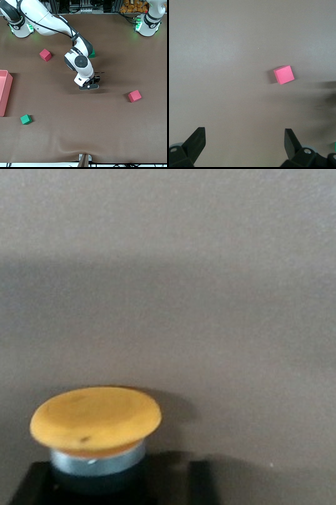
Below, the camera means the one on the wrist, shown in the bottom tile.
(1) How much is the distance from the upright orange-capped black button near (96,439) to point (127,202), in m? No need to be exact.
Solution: I get 0.07 m.
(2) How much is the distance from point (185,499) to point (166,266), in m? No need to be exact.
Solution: I get 0.08 m.
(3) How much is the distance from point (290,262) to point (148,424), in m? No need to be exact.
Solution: I get 0.06 m.
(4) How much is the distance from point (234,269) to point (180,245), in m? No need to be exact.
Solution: I get 0.02 m.
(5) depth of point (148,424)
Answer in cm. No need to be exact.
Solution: I'd estimate 14 cm.
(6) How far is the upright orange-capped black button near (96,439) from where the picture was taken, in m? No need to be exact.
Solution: The depth is 0.13 m.
